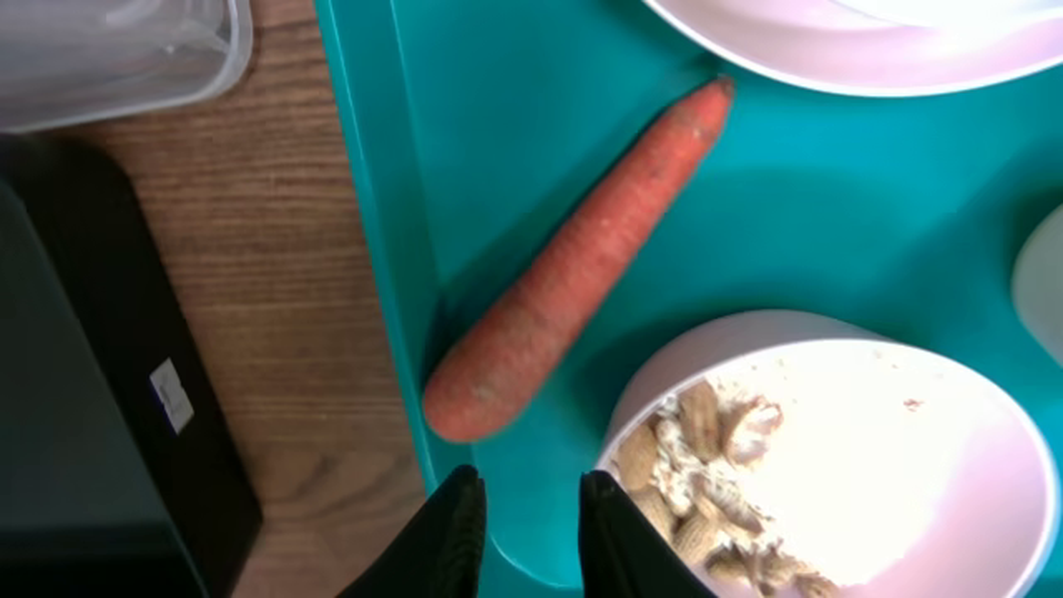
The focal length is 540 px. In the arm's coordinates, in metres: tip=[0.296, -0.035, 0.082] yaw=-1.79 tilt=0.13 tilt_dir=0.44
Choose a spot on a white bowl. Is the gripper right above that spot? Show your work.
White bowl: pixel (975, 553)
Going straight down, the gripper lands at: (547, 347)
Error right in the image ~ 0.119 m
Error up in the image ~ -0.048 m
Image right, in the arm's axes = (cos(yaw), sin(yaw)) = (cos(-1.79), sin(-1.79)) = (-0.217, -0.976)
Image up, in the arm's axes = (-sin(yaw), cos(yaw)) = (0.976, -0.217)
Move = error right * image right + error up * image up = 0.119 * (-0.217, -0.976) + (-0.048) * (0.976, -0.217) = (-0.073, -0.106) m
Target = tip + move = (0.296, -0.035) + (-0.073, -0.106) = (0.223, -0.141) m
Length of the move = sqrt((-0.073)**2 + (-0.106)**2) = 0.129 m
Lined up (within 0.02 m)? 0.129 >= 0.02, so no
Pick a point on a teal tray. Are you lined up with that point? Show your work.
Teal tray: pixel (861, 206)
Going straight down, the gripper lands at: (547, 347)
Error right in the image ~ 0.089 m
Error up in the image ~ 0.038 m
Image right, in the arm's axes = (cos(yaw), sin(yaw)) = (cos(-1.79), sin(-1.79)) = (-0.217, -0.976)
Image up, in the arm's axes = (-sin(yaw), cos(yaw)) = (0.976, -0.217)
Move = error right * image right + error up * image up = 0.089 * (-0.217, -0.976) + 0.038 * (0.976, -0.217) = (0.018, -0.095) m
Target = tip + move = (0.296, -0.035) + (0.018, -0.095) = (0.314, -0.130) m
Length of the move = sqrt(0.018**2 + (-0.095)**2) = 0.097 m
Lined up (within 0.02 m)? 0.097 >= 0.02, so no
